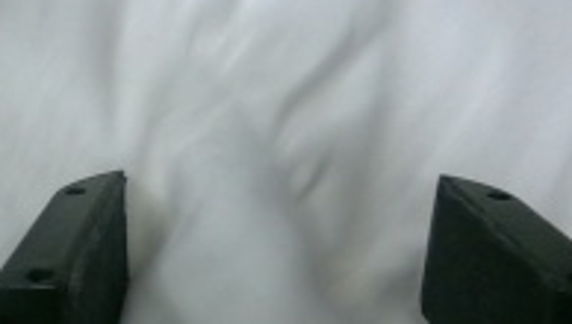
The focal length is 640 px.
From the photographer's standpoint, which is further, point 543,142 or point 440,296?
point 543,142

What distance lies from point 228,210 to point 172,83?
0.041 metres

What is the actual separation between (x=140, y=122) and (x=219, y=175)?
0.027m

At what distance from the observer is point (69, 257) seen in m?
0.080

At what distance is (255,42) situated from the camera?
178 mm

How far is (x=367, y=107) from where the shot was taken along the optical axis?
16.9 centimetres

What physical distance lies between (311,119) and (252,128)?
1.5 centimetres

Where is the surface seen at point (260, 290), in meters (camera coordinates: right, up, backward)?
(-0.006, -0.029, -0.145)

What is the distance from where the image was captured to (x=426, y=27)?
18.2 cm

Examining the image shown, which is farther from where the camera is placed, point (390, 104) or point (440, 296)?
point (390, 104)

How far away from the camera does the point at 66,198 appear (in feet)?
0.341

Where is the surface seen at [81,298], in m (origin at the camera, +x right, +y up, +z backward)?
(-0.026, -0.018, -0.080)

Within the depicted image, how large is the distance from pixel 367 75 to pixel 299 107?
0.80 inches

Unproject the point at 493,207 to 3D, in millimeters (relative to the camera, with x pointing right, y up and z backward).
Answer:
(30, -7, -98)

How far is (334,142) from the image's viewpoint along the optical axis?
0.165m

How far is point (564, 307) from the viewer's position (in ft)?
0.252

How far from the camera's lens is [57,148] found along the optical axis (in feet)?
0.529

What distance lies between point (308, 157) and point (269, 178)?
1.1cm

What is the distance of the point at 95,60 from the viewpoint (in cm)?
17.4

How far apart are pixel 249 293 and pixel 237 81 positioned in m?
0.059
